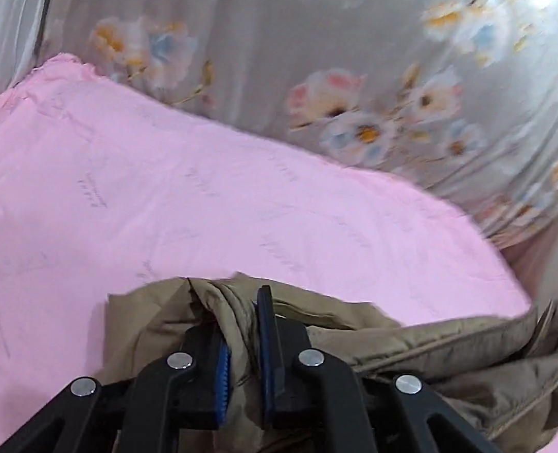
I'd like the distance from the camera to the pink sheet @ (142, 211).
a: 123.4 centimeters
b: 49.4 centimeters
c: 78.1 centimeters
d: 194.9 centimeters
b
Which of these two is further from the camera: the spot at (11, 321), the grey floral cloth @ (348, 36)?
a: the spot at (11, 321)
b: the grey floral cloth @ (348, 36)
b
Depth to the spot at (5, 18), please.
a: 18.1 centimeters
b: 33.5 centimeters
c: 9.8 centimeters
b
Work out which of the spot at (493, 141) and the spot at (311, 398) is closer to the camera.
a: the spot at (311, 398)
b: the spot at (493, 141)
a
